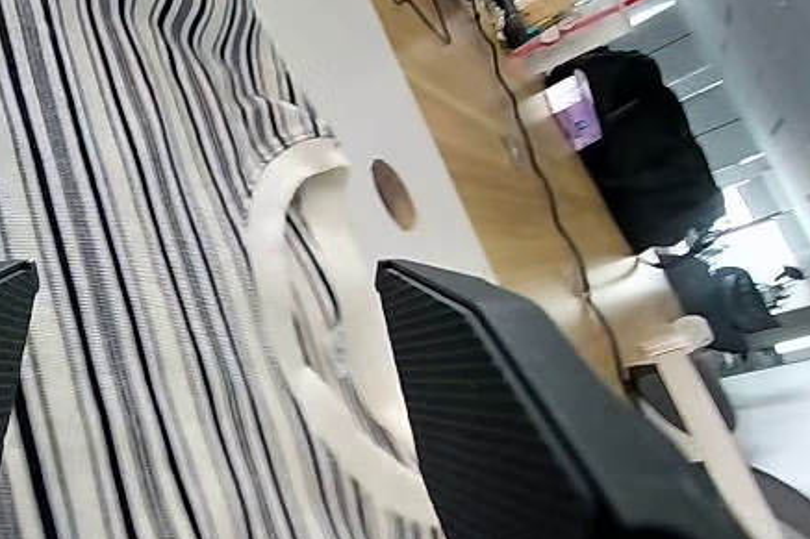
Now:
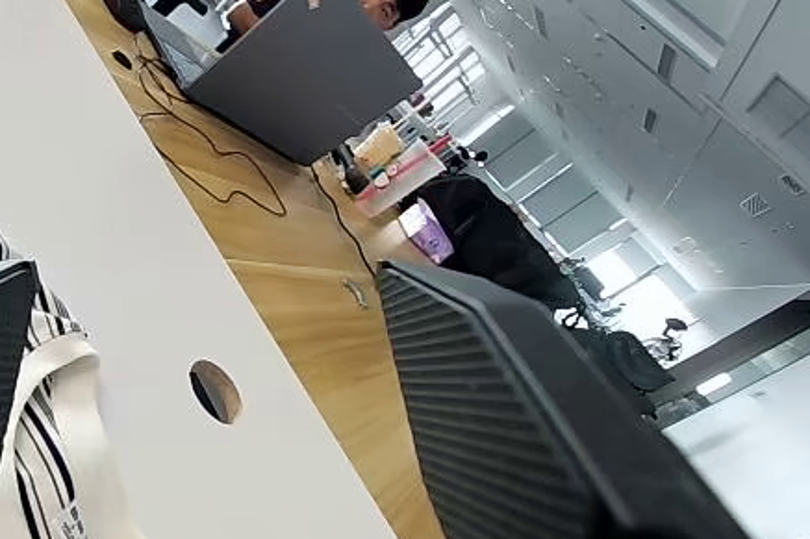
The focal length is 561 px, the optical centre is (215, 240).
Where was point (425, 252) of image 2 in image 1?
[568, 135]
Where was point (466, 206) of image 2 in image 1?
[627, 89]
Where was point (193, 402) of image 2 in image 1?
[376, 200]
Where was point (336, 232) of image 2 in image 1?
[493, 82]
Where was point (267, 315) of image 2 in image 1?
[439, 141]
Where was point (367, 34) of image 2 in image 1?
out of view
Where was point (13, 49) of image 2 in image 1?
out of view
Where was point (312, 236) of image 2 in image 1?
[473, 75]
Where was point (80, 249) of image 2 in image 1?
out of view
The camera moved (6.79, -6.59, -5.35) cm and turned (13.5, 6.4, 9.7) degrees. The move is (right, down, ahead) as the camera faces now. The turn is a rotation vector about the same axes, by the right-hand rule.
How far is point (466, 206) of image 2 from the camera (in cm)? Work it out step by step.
Same point in image 1: (627, 89)
Lens distortion: small
Corrected for the turn = (627, 89) rotated by (-13.5, -6.4, -9.7) degrees = (506, 175)
Shift in x = 506 − 466 = 40 px
Pixels from centre = 506 − 215 = 291 px
Depth = (focal length × move right − pixels from centre × move ahead) ÷ shift = (561 × 6.79 − 291 × (-5.35)) ÷ 40 = (3809.19 − (-1556.85)) ÷ 40 = 5366.04 ÷ 40 = 134.2 cm
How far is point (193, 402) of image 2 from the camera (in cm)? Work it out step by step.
Same point in image 1: (376, 200)
Lens distortion: small
Corrected for the turn = (376, 200) rotated by (-13.5, -6.4, -9.7) degrees = (313, 311)
Shift in x = 313 − 193 = 120 px
Pixels from centre = 313 − 215 = 98 px
Depth = (focal length × move right − pixels from centre × move ahead) ÷ shift = (561 × 6.79 − 98 × (-5.35)) ÷ 120 = (3809.19 − (-524.3)) ÷ 120 = 4333.49 ÷ 120 = 36.1 cm
